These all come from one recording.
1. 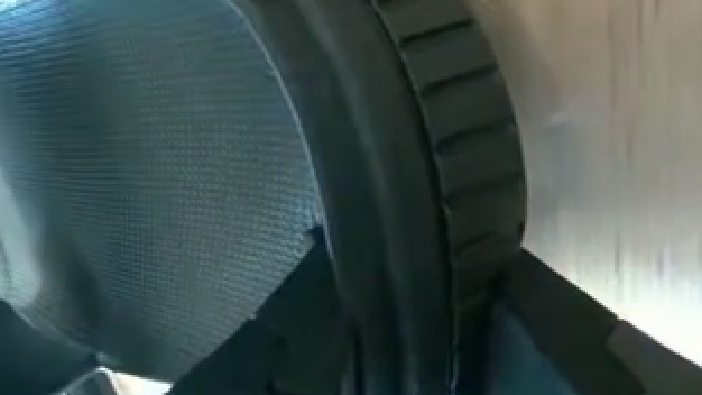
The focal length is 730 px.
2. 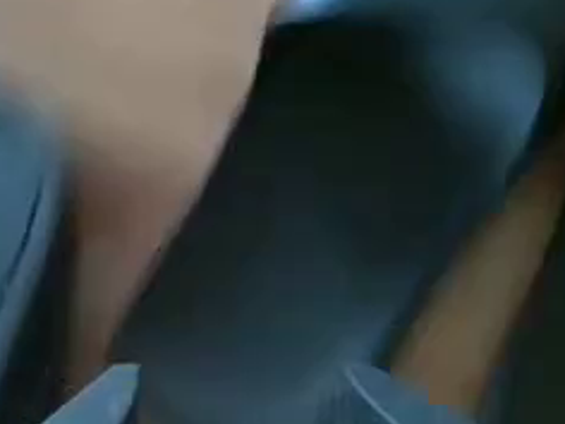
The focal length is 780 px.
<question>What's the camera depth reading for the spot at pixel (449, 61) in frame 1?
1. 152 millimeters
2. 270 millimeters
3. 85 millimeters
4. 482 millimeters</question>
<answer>3</answer>
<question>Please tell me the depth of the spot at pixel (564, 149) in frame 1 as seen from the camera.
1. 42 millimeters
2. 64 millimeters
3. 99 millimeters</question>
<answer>3</answer>
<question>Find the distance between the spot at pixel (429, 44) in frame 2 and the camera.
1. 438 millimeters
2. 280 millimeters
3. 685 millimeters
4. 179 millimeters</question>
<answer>2</answer>
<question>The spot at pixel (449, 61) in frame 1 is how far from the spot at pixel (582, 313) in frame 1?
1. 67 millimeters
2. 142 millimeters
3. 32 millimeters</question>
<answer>3</answer>
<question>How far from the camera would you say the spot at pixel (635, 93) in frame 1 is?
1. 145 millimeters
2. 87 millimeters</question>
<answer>2</answer>
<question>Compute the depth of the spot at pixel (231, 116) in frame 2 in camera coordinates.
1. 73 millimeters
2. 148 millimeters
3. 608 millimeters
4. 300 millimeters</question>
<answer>4</answer>
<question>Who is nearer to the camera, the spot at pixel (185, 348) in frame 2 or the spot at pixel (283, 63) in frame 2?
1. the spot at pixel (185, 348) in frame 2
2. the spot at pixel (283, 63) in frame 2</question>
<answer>1</answer>
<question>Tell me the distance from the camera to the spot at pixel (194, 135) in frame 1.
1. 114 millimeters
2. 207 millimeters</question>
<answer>1</answer>
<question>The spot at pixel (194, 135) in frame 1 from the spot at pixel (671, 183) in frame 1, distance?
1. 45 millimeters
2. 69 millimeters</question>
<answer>2</answer>
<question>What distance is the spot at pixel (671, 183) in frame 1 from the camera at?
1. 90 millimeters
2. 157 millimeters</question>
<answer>1</answer>
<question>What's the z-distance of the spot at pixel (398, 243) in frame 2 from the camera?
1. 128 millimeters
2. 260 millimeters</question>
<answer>2</answer>
